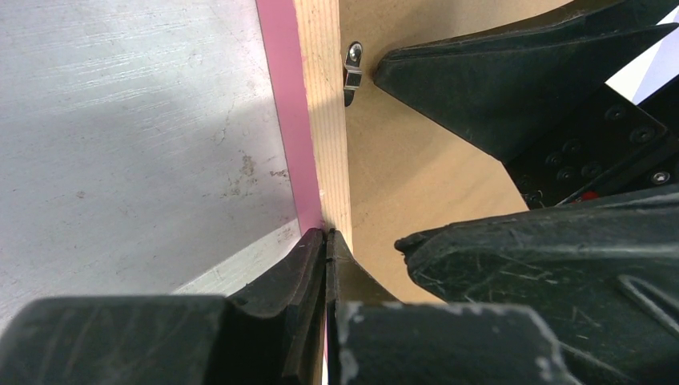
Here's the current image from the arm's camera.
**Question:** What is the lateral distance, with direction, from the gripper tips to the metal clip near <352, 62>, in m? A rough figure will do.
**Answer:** right 0.01 m

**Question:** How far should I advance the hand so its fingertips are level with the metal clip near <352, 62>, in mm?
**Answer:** 39 mm

